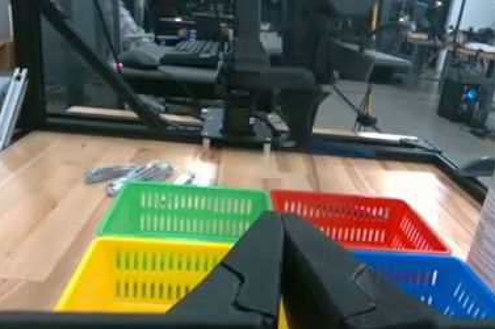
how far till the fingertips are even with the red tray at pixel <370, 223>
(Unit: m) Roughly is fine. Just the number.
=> 0.32
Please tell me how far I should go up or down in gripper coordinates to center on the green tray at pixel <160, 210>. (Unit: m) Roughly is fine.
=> down 0.16
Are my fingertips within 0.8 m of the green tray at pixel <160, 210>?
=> yes
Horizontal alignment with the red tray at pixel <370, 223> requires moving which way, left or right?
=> right
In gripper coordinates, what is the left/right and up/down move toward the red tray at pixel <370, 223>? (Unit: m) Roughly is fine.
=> right 0.13, down 0.18
